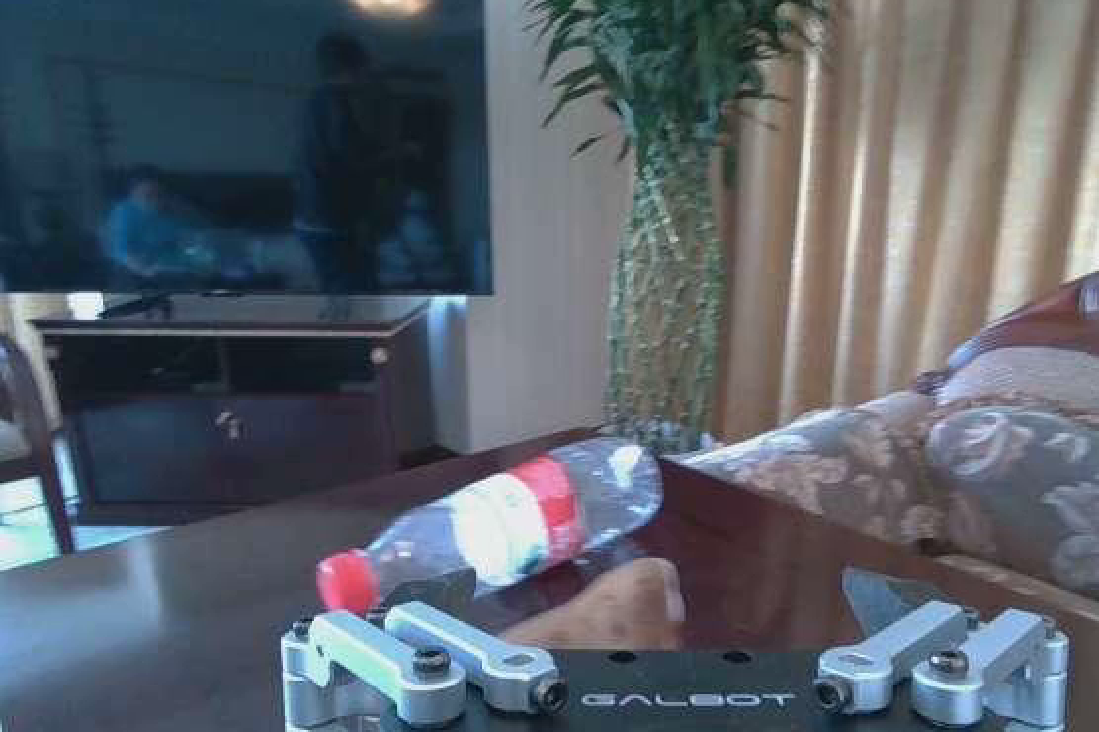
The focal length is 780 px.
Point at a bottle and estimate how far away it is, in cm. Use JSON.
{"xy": [524, 519], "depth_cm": 43.4}
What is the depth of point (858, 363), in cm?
241.1
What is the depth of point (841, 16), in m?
2.265
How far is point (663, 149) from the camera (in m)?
1.944
